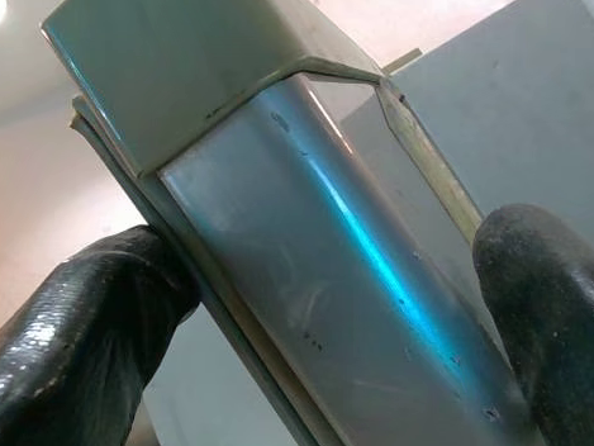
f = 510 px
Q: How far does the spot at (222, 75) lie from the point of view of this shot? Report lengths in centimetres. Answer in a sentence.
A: Looking through the camera, the spot at (222, 75) is about 8.6 cm away.
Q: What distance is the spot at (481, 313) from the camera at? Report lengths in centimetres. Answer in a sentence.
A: In camera coordinates, the spot at (481, 313) has a depth of 9.1 cm.
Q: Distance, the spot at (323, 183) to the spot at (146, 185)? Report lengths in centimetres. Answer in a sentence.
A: The distance separating the spot at (323, 183) and the spot at (146, 185) is roughly 3.3 cm.
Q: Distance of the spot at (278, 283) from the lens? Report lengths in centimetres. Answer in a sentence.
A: Judging by eye, the spot at (278, 283) is 8.8 cm from the camera.
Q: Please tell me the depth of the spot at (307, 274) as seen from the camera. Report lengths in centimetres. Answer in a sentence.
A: From the viewpoint of this photo, the spot at (307, 274) is 8.6 cm away.
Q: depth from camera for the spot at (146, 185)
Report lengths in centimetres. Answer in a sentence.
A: Looking through the camera, the spot at (146, 185) is about 9.2 cm away.
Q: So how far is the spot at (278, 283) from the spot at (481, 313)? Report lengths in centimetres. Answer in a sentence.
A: Measured point to point, the spot at (278, 283) and the spot at (481, 313) are 3.7 cm apart.
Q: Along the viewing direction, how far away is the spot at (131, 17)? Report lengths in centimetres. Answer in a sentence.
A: The spot at (131, 17) has a depth from the camera of 9.1 cm.
